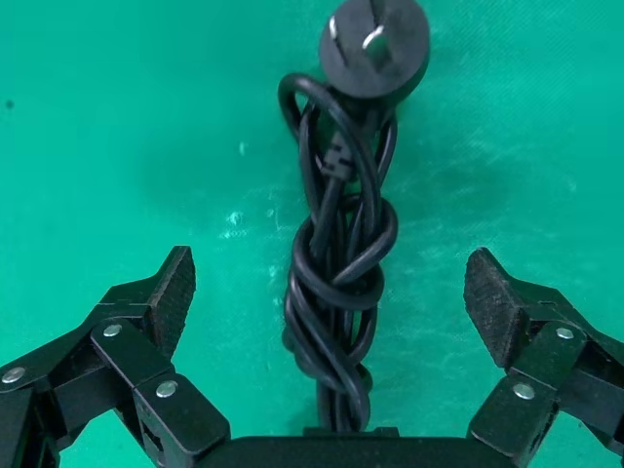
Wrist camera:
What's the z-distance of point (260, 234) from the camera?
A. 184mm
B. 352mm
A. 184mm

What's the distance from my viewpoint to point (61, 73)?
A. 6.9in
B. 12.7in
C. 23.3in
A. 6.9in

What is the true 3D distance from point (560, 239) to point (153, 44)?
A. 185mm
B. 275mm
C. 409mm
A. 185mm

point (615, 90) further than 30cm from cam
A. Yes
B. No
B. No

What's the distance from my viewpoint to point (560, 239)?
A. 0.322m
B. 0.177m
B. 0.177m

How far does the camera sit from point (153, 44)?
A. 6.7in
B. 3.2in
A. 6.7in

